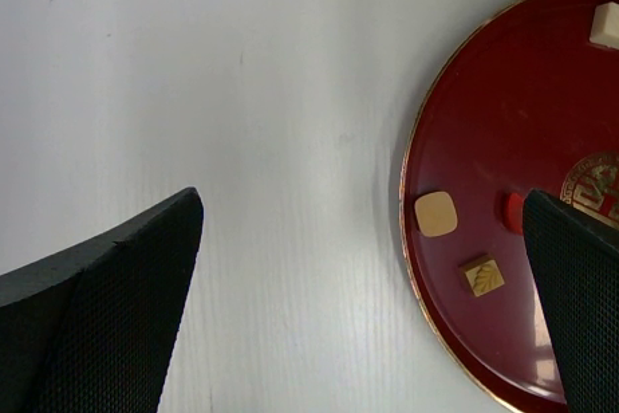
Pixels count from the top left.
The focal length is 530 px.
**Is it true that the part of the round red plate at column 528, row 99 is anywhere but the right half of the image?**
No

**Judged from the camera's view, is the sentence 'the tan square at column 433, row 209 is not on the gripper's right' false or true?**
False

